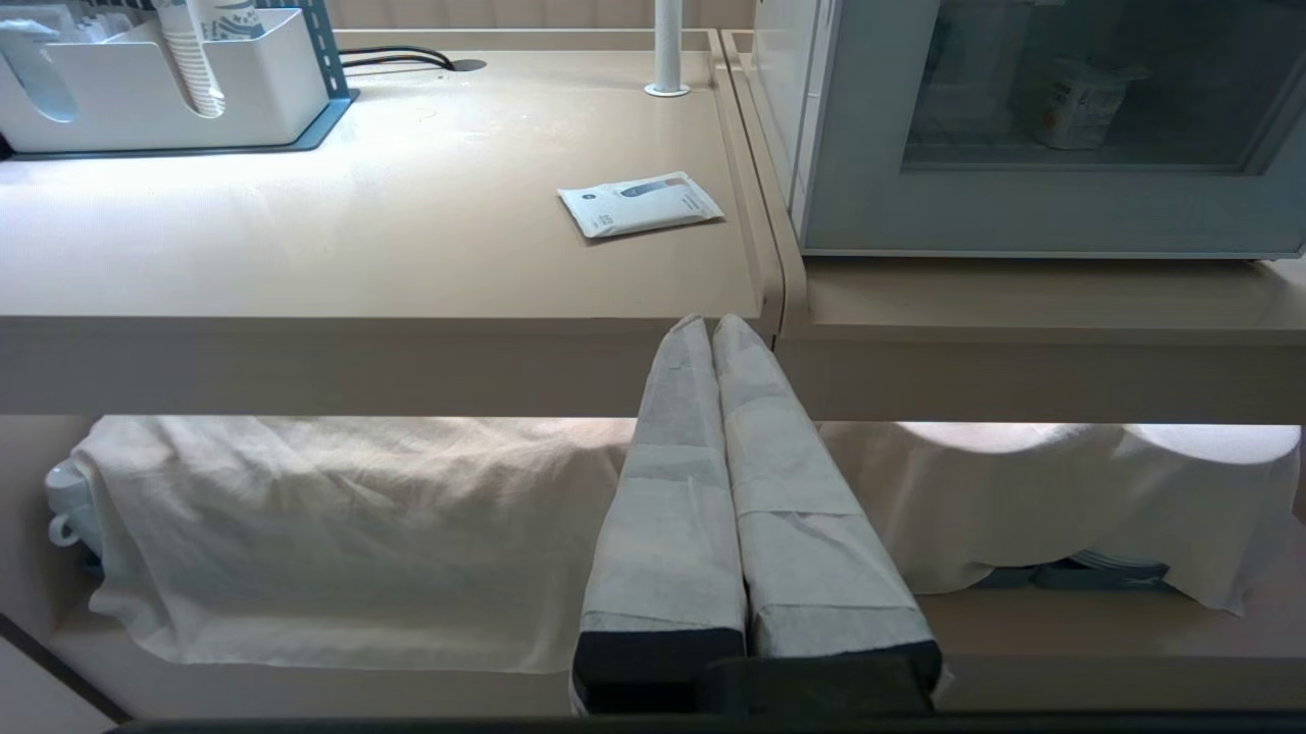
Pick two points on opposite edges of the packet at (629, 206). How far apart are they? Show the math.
Actual span: about 12.1 cm
Edge pixels: (573, 215), (708, 194)
Apparent span = sqrt((708 - 573)^2 + (215 - 194)^2) = 137 px
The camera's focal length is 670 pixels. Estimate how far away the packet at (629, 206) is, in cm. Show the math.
Distance = focal length * actual span / apparent span = 670 * 12.1 / 137 = 59.2 cm
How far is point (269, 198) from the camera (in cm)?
59.8
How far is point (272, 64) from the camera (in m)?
0.647
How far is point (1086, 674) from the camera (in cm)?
82.5
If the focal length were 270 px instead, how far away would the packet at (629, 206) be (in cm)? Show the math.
Distance = focal length * actual span / apparent span = 270 * 12.1 / 137 = 23.8 cm
